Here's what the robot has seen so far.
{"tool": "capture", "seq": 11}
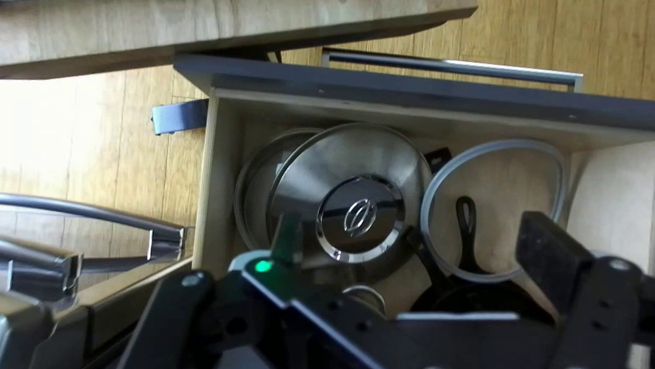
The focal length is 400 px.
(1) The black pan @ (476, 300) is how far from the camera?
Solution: Approximately 0.671 metres
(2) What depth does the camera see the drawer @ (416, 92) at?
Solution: Approximately 0.459 metres
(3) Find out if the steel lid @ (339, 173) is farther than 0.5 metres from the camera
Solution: Yes
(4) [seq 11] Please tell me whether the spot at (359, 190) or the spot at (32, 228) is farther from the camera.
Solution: The spot at (32, 228)
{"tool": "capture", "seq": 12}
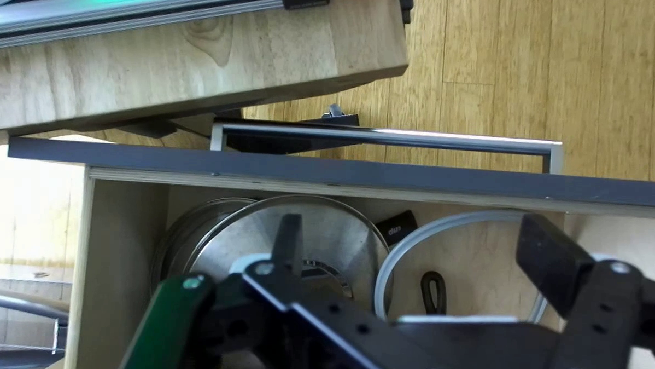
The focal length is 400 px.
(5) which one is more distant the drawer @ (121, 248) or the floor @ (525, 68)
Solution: The floor
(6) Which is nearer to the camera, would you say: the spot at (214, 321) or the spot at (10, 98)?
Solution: The spot at (214, 321)
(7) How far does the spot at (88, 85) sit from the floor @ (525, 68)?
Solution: Approximately 1.017 metres
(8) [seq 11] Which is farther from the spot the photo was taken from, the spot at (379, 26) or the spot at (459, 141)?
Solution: The spot at (459, 141)
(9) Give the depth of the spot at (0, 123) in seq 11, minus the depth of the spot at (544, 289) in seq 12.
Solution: 1.045 metres
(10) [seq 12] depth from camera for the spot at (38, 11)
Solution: Approximately 0.325 metres
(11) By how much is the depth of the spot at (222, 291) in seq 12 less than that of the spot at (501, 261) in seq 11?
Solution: 0.635 metres
